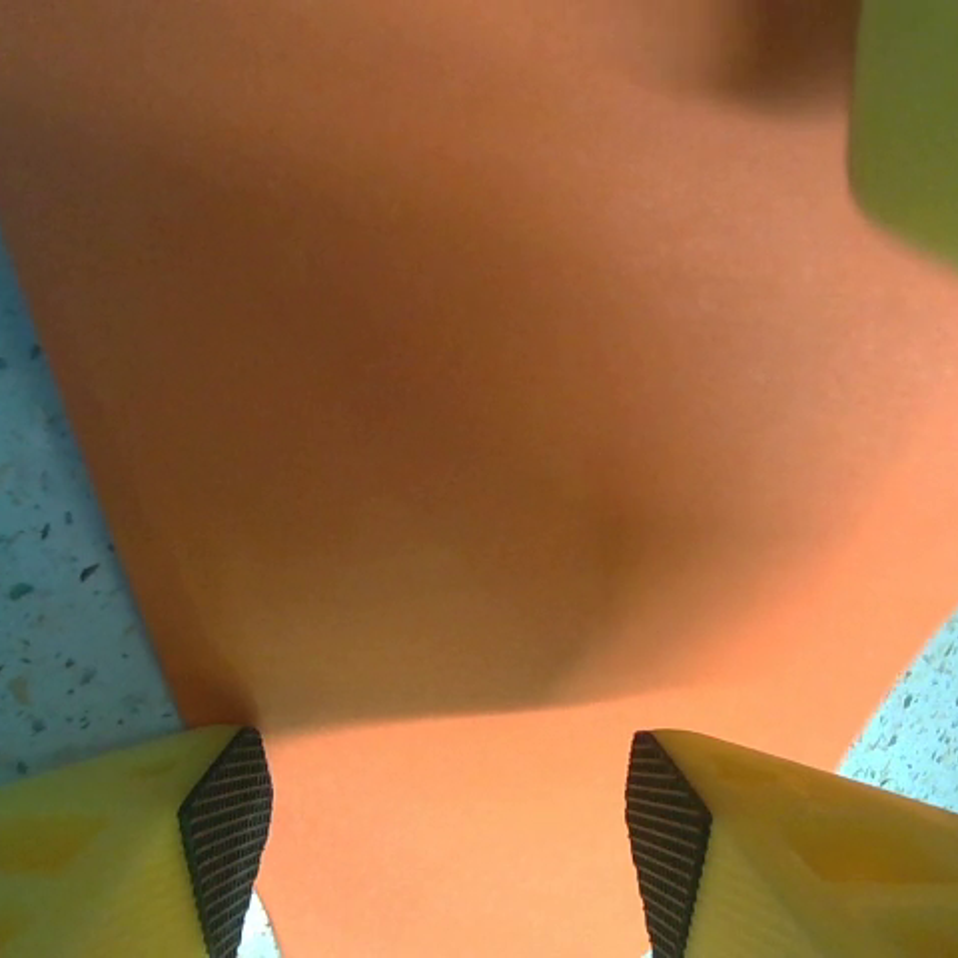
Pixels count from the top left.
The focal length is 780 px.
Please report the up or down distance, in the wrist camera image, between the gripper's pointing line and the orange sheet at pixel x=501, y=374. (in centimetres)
Up: 4.0cm.
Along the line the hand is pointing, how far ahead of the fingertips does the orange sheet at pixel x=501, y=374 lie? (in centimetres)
2.5cm.
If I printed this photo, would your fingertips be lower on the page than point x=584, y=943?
No.
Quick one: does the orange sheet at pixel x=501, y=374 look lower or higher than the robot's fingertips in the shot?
Higher.
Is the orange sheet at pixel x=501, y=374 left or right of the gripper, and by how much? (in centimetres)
Right: 0.7cm.
